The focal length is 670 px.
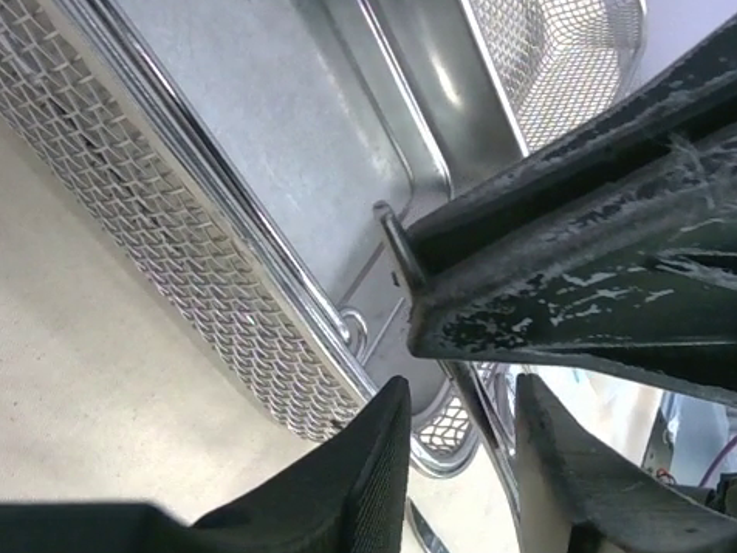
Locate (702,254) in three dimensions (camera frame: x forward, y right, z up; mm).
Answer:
(87, 46, 3)

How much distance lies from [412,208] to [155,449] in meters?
0.158

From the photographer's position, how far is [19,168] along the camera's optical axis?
0.637 ft

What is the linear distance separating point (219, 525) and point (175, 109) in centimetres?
10.3

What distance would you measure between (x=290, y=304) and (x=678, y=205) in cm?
11.2

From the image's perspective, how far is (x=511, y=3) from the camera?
41.2 centimetres

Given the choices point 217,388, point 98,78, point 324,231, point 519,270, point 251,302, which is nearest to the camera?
point 519,270

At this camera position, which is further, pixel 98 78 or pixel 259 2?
pixel 259 2

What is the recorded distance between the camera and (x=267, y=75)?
0.253 meters

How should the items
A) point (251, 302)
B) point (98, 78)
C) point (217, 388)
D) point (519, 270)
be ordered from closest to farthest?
1. point (519, 270)
2. point (98, 78)
3. point (251, 302)
4. point (217, 388)

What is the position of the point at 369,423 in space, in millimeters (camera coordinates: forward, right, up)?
(111, 0, -24)

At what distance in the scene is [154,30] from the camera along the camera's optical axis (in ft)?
0.717

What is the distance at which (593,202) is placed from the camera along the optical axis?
84 mm

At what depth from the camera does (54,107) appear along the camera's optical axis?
16.6 centimetres

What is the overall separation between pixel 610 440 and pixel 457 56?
0.343 metres

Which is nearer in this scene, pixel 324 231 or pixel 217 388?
pixel 217 388

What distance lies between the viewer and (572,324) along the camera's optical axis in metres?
0.095

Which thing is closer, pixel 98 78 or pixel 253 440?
pixel 98 78

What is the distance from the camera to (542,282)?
0.087 metres

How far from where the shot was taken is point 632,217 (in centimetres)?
8.0

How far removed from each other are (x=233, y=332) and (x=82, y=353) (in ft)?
0.138

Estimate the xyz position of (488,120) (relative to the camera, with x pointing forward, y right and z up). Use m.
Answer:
(0.314, 0.057, 0.074)
